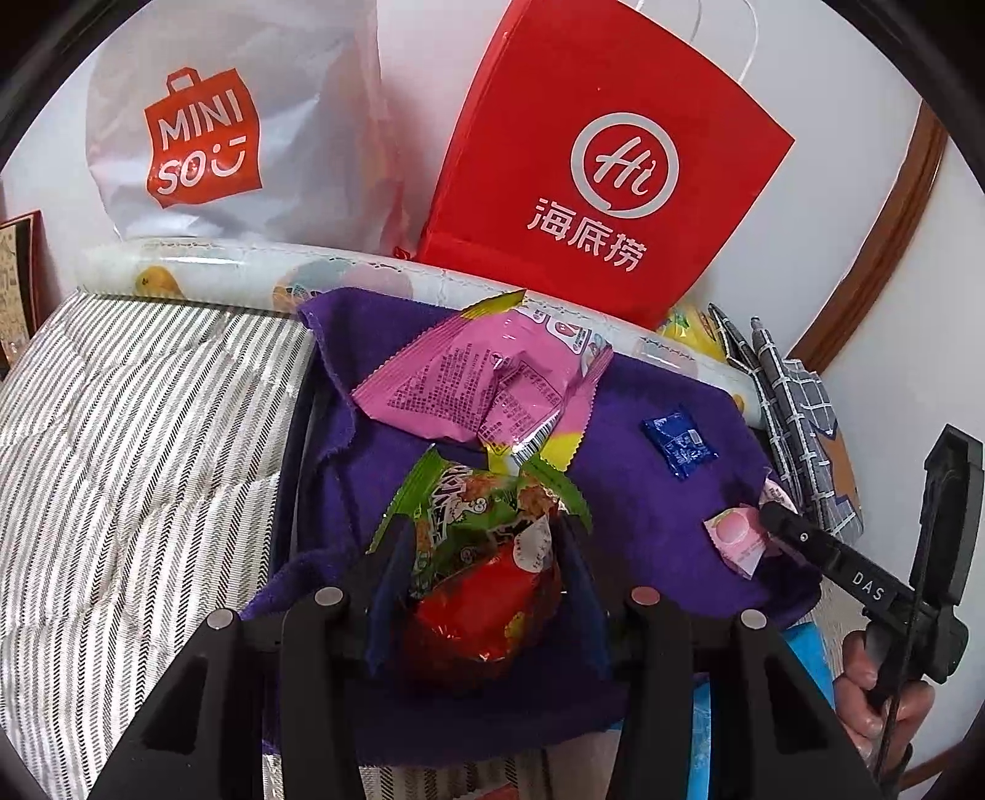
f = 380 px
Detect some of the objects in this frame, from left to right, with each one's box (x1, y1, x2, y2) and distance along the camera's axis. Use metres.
- rolled plastic mat: [77, 238, 764, 429], 0.179 m
- purple cloth: [246, 289, 819, 766], 0.158 m
- pink snack bag: [353, 292, 613, 473], 0.158 m
- green snack bag: [370, 446, 590, 599], 0.118 m
- blue candy packet: [641, 407, 718, 481], 0.250 m
- yellow snack bag: [656, 304, 727, 363], 0.345 m

